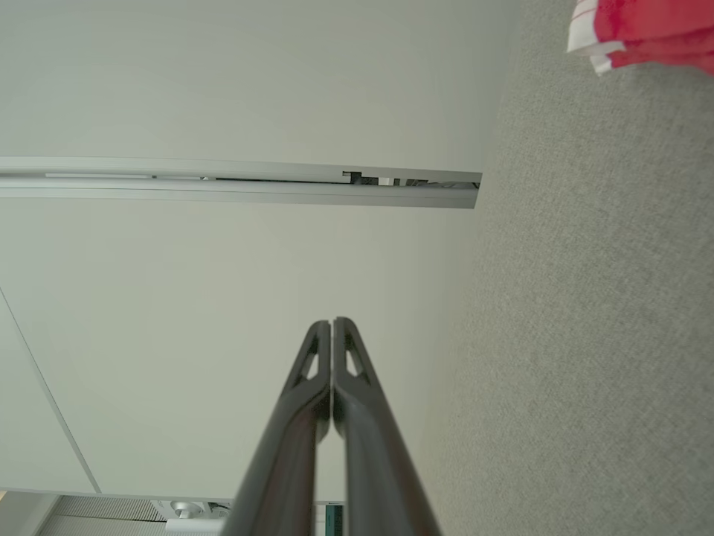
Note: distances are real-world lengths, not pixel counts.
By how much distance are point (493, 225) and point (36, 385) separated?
1080mm

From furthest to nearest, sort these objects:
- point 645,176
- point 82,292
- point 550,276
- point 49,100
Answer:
point 82,292, point 49,100, point 550,276, point 645,176

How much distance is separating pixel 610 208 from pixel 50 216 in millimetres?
873

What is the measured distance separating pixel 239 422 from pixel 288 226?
52.9 cm

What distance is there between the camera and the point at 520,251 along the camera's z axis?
0.268 meters

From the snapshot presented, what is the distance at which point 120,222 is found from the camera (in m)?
0.689

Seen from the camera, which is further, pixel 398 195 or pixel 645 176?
pixel 398 195

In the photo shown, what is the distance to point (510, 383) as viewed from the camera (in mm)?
262

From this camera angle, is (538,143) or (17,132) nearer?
(538,143)

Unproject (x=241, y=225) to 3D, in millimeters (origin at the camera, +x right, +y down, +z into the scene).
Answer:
(-227, -82, 707)

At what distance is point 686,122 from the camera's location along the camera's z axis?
0.505ft

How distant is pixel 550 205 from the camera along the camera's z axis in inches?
9.46

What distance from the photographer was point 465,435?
0.331 meters

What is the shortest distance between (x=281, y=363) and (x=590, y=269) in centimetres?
72.4

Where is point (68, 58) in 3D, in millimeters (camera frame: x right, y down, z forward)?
(-478, -349, 586)

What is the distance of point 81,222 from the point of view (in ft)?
2.240

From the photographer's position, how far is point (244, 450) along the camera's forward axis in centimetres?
91.7

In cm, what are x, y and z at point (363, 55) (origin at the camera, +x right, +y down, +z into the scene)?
(0.8, -33.8, 61.3)

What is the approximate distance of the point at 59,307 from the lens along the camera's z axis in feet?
2.451

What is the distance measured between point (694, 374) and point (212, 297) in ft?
2.481

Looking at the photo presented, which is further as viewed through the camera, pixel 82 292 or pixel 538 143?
pixel 82 292

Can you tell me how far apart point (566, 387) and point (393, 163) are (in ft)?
1.790

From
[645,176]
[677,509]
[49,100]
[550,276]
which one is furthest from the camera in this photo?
[49,100]
